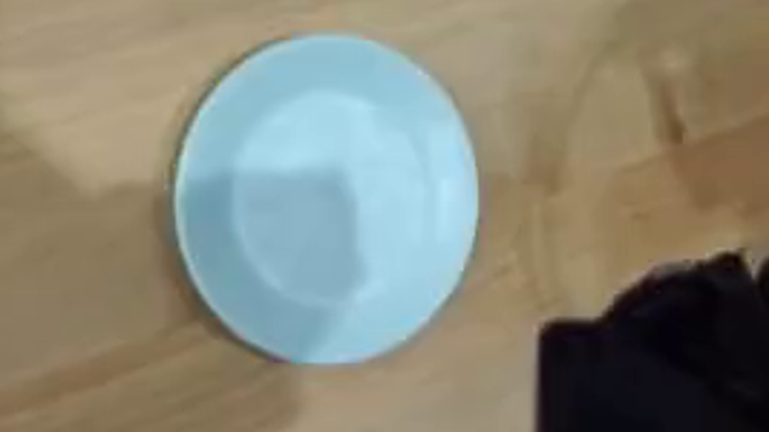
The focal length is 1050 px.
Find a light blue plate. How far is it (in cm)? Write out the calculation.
Position in the image: (326, 165)
Edge pixels: (325, 36), (325, 364)
Apparent size = 364 − 36 = 328 px
Real size ≈ 11.4 cm
Depth = focal length × real size / apparent size = 1050 × 11.4 / 328 = 36.5 cm
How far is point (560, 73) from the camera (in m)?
0.431
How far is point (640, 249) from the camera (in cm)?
46.0
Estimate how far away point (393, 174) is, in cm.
38.0
